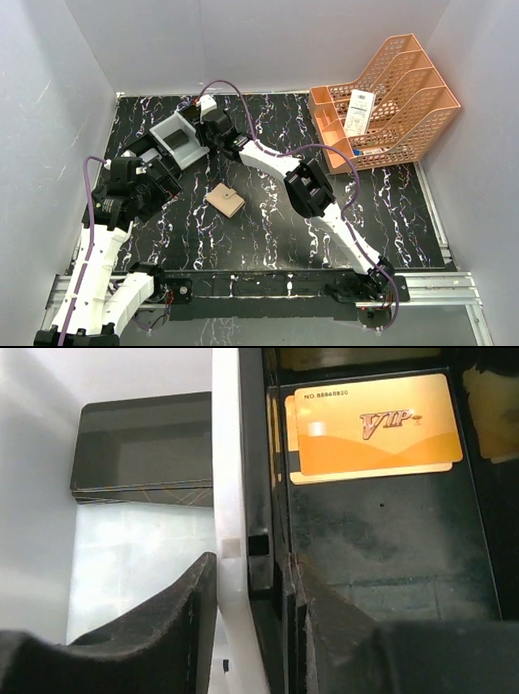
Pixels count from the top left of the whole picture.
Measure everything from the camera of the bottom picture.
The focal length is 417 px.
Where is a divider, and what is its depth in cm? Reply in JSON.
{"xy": [231, 500], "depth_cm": 14.5}
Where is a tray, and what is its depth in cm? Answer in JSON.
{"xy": [227, 414], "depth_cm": 15.7}
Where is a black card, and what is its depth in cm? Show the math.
Position in the image: (142, 445)
Edges: (140, 399), (142, 502)
Size in pixels = √((142 - 140)² + (502 - 399)²) = 103 px
Actual size ≈ 5.8 cm
Distance = focal length × actual size / size in pixels = 417 × 5.8 / 103 = 23.5 cm
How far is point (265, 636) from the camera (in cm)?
14.5
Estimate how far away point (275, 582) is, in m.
0.138
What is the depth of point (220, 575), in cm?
13.7
